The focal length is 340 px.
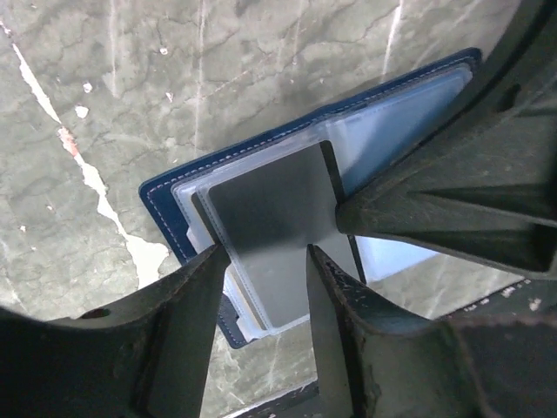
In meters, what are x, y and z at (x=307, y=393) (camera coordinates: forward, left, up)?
(0.231, -0.020, -0.124)

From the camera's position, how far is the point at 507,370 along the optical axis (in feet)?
0.101

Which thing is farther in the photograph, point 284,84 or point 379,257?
point 379,257

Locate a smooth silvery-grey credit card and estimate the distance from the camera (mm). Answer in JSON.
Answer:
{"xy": [274, 196], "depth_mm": 145}

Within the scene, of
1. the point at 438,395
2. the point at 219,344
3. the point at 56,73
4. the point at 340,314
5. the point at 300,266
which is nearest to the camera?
the point at 438,395

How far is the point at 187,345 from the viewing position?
8.6cm

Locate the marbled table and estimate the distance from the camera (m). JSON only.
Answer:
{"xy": [97, 97], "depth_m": 0.118}

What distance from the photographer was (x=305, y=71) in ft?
0.444

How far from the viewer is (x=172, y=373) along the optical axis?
74mm

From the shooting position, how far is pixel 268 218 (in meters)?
0.149

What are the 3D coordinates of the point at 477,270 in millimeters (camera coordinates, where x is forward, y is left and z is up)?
(225, -133, -39)

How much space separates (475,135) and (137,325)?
0.354ft

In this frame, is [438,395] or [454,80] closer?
[438,395]

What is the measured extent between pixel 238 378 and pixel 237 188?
0.129 m

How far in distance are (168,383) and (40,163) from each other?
0.097m

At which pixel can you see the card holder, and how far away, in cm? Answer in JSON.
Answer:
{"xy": [164, 203], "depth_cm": 14.1}

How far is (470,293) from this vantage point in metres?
0.234

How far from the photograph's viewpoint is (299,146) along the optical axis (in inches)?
5.53

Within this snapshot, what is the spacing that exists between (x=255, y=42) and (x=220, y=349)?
15.6 centimetres

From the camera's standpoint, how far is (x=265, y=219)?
0.149 m
